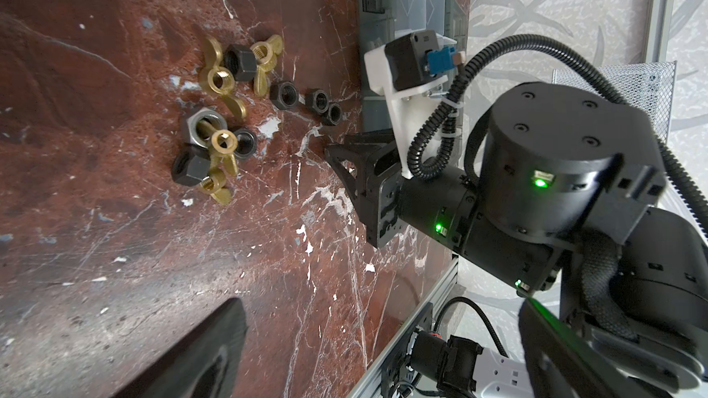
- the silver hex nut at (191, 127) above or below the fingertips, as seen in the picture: above
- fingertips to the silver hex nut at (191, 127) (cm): 15
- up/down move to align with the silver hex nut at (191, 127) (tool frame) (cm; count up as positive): 3
